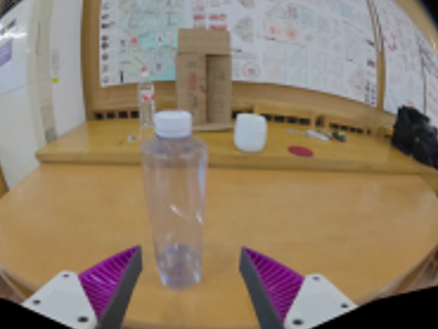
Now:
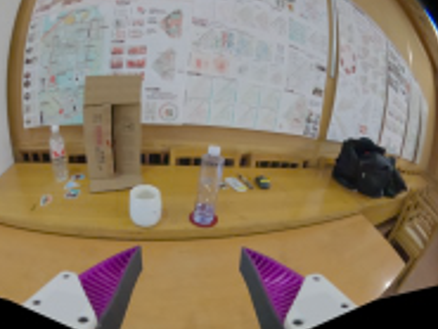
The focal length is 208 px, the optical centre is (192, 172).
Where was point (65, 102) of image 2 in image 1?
[148, 61]
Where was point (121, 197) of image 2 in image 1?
[217, 136]
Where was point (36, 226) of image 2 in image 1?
[125, 156]
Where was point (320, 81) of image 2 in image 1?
[372, 54]
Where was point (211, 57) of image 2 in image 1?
[282, 26]
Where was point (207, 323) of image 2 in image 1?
[326, 234]
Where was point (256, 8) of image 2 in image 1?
out of view
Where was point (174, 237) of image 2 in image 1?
[275, 166]
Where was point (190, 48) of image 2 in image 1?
[264, 17]
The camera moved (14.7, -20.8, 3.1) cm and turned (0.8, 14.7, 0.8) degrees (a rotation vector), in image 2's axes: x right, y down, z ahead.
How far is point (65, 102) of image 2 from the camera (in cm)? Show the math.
Match in image 1: (148, 61)
Lens distortion: too large to triangulate
Depth by eye ≈ 80.3 cm
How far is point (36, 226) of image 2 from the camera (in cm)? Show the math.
Match in image 1: (125, 156)
Lens distortion: too large to triangulate
Depth by eye ≈ 50.5 cm
